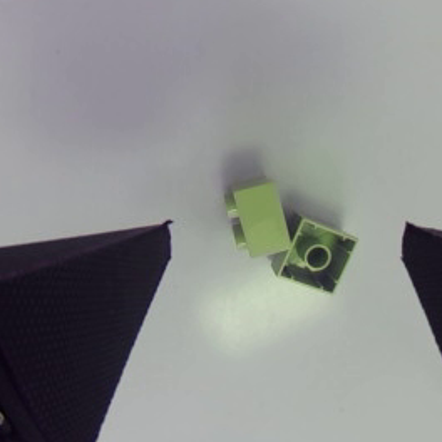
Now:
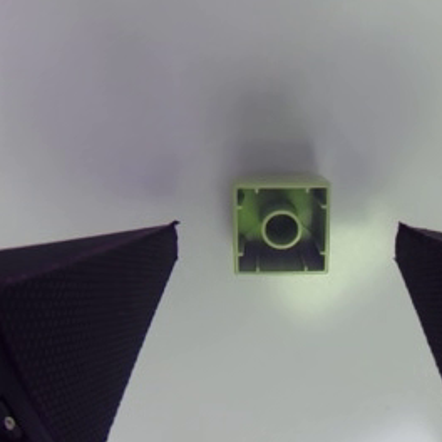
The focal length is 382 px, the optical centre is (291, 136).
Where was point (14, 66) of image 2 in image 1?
[121, 83]
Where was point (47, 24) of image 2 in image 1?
[161, 60]
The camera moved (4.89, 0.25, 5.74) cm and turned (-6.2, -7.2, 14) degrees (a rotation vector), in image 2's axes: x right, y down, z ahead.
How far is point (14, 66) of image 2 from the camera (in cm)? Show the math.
Match in image 1: (121, 83)
Lens distortion: too large to triangulate
Estimated depth ≈ 13.1 cm
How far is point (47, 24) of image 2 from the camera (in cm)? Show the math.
Match in image 1: (161, 60)
Lens distortion: too large to triangulate
Estimated depth ≈ 13.2 cm
